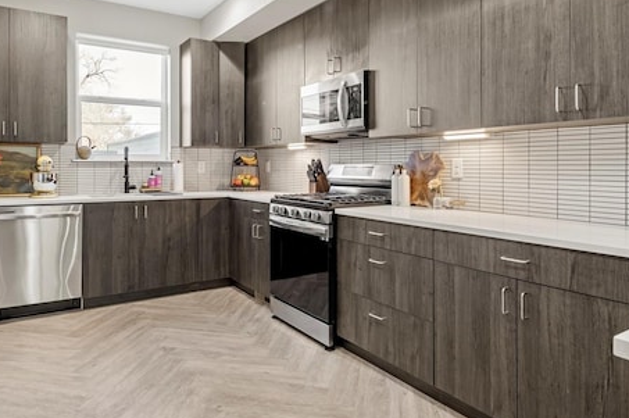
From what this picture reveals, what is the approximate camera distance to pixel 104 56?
191 inches

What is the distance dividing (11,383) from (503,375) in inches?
99.3

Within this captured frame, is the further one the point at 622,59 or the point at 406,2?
the point at 406,2

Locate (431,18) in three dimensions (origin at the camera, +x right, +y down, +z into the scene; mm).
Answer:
(674, -1103, 2966)

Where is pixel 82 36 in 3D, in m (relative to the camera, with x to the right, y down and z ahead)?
(-2.19, -1.62, 4.66)

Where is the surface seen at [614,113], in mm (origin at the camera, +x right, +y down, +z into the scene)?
(1219, -389, 2105)

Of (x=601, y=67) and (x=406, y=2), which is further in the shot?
(x=406, y=2)

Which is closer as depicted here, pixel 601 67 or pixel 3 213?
pixel 601 67

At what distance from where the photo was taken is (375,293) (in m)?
2.91

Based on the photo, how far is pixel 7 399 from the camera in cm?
246

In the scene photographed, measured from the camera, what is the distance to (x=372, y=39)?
3.42 metres

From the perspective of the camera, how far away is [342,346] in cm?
329

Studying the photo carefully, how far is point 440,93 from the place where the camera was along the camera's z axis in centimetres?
291

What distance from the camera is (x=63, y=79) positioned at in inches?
168

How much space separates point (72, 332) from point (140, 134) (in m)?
2.28

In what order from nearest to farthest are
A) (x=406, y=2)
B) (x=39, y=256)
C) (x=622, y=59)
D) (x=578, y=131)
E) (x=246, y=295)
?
(x=622, y=59), (x=578, y=131), (x=406, y=2), (x=39, y=256), (x=246, y=295)

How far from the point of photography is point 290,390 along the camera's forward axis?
2.64 meters

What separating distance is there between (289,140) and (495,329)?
8.90 feet

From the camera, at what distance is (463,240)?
2340 millimetres

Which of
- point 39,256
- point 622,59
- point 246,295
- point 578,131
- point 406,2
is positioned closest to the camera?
point 622,59

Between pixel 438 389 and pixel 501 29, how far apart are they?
1.83 m

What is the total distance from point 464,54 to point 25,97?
347cm

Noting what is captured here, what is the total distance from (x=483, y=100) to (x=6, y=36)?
3731mm
